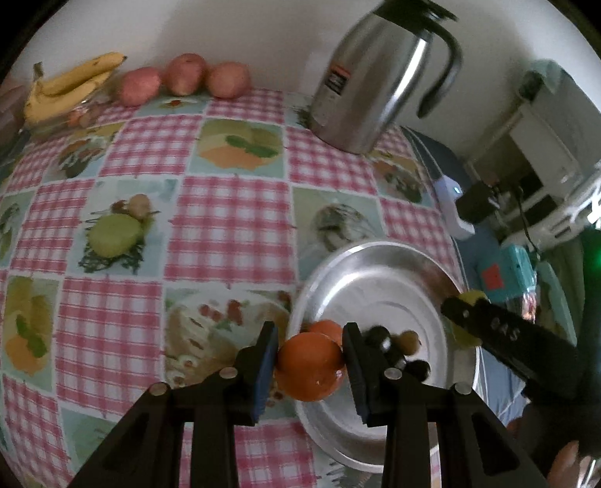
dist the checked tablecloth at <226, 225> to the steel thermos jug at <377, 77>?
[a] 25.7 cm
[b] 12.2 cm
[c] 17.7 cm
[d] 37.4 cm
a
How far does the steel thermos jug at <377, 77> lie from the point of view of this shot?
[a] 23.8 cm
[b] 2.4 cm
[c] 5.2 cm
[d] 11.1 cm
a
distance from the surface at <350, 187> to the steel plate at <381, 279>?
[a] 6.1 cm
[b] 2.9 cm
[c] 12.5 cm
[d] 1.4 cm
c
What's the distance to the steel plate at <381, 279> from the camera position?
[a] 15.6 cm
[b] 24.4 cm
b
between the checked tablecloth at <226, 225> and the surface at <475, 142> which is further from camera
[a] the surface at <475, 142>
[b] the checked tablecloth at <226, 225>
a
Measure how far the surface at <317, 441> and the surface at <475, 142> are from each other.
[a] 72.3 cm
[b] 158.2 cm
a
